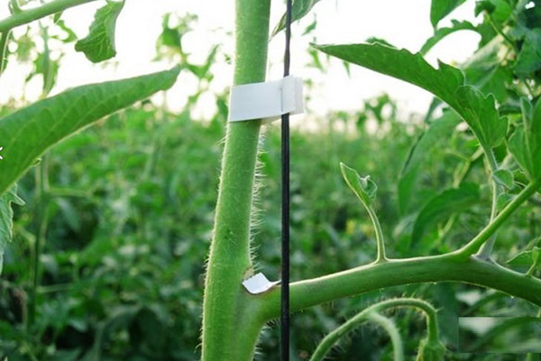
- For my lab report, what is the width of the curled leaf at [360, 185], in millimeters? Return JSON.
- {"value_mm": 7}
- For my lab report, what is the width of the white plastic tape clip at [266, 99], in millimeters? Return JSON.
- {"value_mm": 13}
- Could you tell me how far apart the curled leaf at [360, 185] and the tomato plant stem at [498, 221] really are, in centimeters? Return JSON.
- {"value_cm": 4.8}
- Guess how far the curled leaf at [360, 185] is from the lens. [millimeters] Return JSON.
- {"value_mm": 425}
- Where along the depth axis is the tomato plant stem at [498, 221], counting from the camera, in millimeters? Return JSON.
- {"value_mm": 403}
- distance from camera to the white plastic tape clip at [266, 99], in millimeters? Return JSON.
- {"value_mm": 437}
